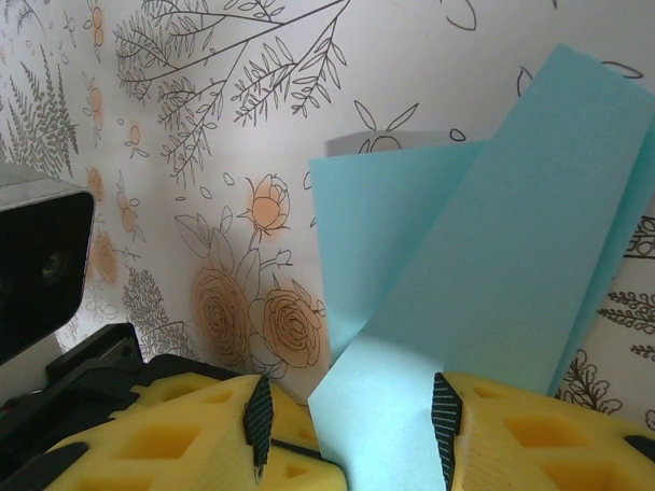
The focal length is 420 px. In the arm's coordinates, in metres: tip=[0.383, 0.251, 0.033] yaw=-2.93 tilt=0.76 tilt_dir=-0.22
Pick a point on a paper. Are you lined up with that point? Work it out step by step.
Paper: pixel (485, 302)
Spot straight below the gripper: (389, 370)
Gap right in the picture: about 0.023 m
Gap up in the picture: about 0.022 m
Picture right, in the arm's axes = (cos(yaw), sin(yaw)) = (cos(-2.93), sin(-2.93)) = (-0.978, -0.210)
Picture up, in the arm's axes = (-sin(yaw), cos(yaw)) = (0.210, -0.978)
Move = gap right * picture right + gap up * picture up = 0.023 * (-0.978, -0.210) + 0.022 * (0.210, -0.978) = (-0.018, -0.026) m
New position = tip + move = (0.383, 0.251) + (-0.018, -0.026) = (0.365, 0.225) m
Distance to move = sqrt((-0.018)^2 + (-0.026)^2) = 0.032 m
Lined up (within 0.02 m)? 0.032 >= 0.02, so no
